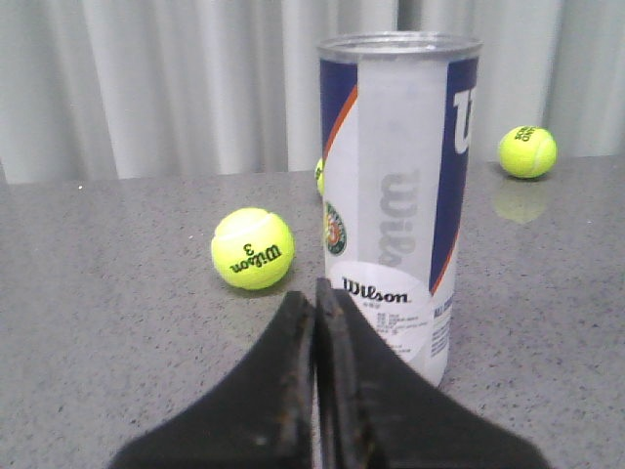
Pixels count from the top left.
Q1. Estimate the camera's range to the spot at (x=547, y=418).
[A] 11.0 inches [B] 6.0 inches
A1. A

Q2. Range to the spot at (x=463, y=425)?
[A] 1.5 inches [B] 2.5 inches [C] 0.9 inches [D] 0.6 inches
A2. B

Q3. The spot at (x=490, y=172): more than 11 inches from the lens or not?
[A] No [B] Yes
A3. B

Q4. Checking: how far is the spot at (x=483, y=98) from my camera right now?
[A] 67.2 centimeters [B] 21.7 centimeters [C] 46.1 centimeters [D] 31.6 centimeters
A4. A

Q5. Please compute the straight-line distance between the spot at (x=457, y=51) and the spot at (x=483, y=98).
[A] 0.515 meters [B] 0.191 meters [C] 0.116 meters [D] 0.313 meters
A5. A

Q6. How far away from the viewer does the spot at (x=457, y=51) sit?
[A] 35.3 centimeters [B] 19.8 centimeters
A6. B

